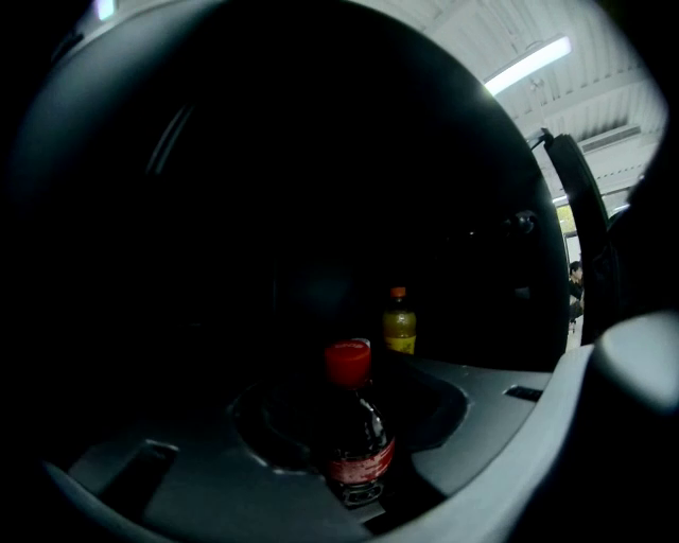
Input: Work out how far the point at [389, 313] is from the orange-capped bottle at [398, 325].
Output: ~2.5 centimeters
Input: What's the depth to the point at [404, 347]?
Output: ~25.0 centimeters
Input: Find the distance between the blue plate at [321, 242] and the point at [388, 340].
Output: can't see any blue plate
